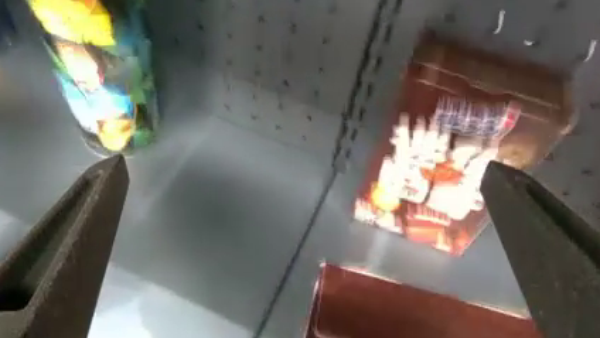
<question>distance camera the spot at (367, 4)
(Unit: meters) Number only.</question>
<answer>0.290</answer>
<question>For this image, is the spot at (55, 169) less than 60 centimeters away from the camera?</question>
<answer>Yes</answer>
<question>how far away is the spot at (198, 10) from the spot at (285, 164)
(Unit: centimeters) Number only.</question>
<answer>14.0</answer>
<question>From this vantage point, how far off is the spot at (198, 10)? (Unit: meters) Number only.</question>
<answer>0.342</answer>
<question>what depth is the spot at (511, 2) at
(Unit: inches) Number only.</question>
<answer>10.2</answer>
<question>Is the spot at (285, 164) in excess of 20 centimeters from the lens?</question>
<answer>Yes</answer>
